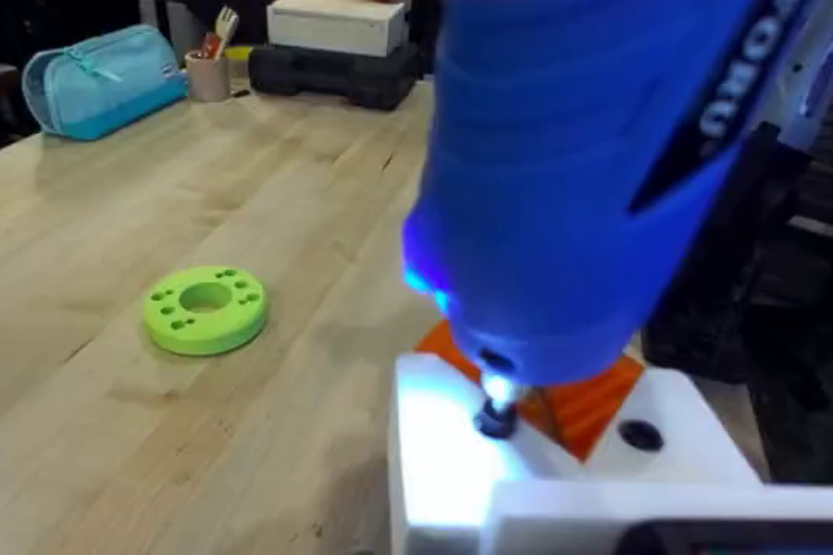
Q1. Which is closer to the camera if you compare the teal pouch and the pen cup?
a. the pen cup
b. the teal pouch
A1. b

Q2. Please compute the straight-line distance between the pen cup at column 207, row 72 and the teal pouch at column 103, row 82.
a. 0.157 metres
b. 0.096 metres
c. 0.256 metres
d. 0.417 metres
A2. a

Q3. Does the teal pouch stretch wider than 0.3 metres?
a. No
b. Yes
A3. a

